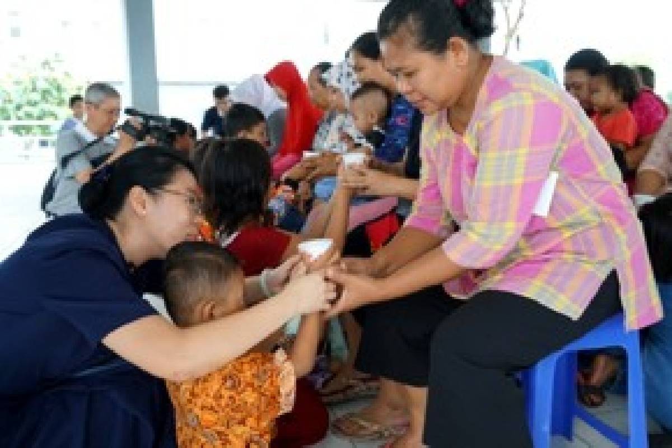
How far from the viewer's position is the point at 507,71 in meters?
1.33

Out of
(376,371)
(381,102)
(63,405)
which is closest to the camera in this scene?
(63,405)

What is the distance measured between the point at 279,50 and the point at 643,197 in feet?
22.4

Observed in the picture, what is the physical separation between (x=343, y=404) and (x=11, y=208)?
534 cm

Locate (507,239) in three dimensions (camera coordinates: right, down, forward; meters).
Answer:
(0.33, 0.03, 1.27)

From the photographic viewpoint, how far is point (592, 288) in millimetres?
1305

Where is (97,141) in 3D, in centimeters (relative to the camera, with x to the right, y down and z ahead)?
(-138, -48, 384)

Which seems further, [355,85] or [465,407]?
[355,85]

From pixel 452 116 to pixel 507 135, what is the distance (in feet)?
0.84

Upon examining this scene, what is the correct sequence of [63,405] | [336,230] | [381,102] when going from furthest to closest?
1. [381,102]
2. [336,230]
3. [63,405]

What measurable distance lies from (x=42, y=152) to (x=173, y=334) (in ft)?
30.8

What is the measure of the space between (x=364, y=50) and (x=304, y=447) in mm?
1394

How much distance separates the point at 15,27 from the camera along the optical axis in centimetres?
799

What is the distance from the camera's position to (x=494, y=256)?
4.25ft

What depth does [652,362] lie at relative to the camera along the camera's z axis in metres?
1.77

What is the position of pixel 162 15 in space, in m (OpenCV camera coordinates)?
(-2.06, -2.47, 7.88)

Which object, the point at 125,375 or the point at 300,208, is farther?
the point at 300,208

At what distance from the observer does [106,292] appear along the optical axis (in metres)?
1.13

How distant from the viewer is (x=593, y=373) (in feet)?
7.06

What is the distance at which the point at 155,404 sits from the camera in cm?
141

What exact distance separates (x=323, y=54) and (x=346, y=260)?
7128 mm

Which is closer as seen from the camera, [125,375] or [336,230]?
[125,375]

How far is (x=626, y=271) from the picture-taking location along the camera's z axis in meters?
1.35
